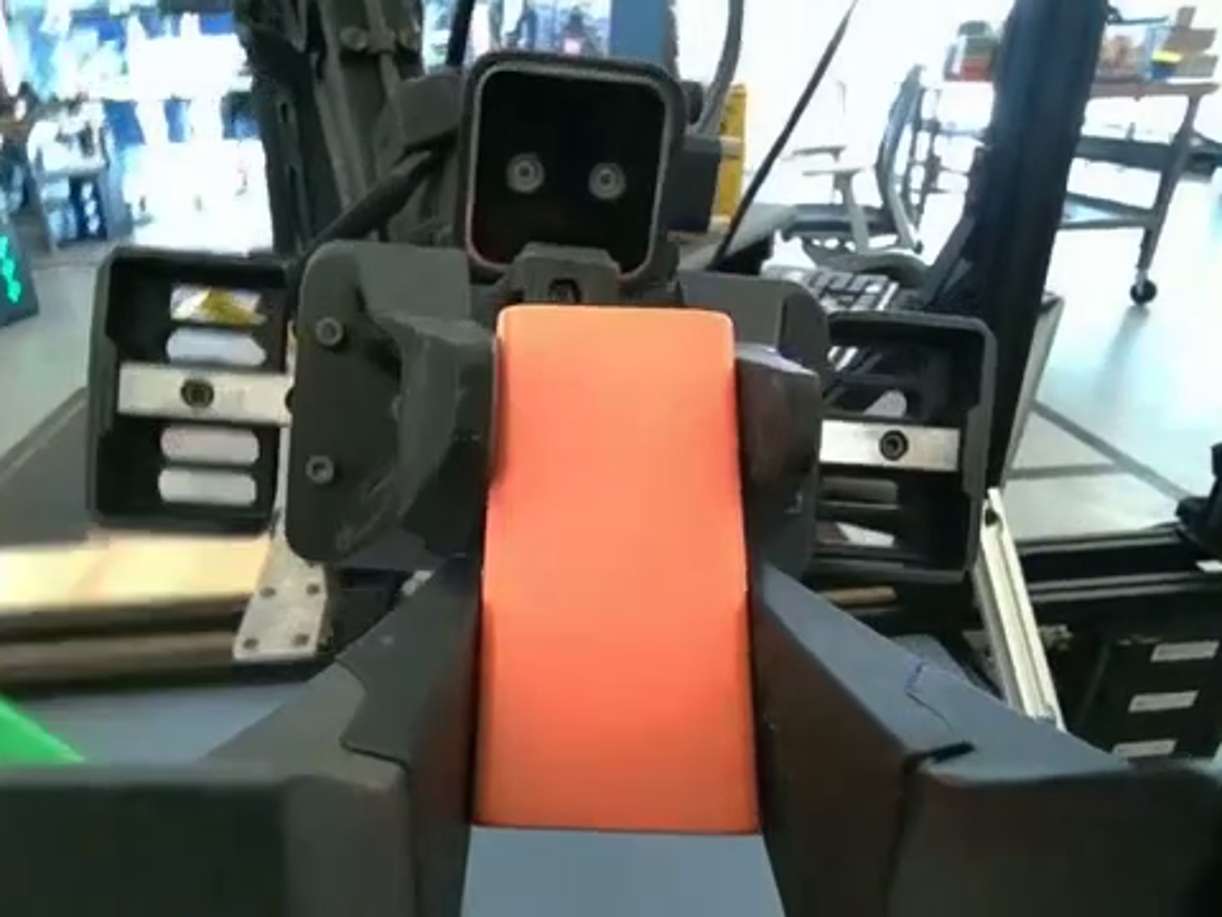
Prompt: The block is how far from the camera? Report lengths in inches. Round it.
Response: ~4 inches.

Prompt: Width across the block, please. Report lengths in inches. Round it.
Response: ~1 inch.

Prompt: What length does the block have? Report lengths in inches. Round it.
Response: ~2 inches.

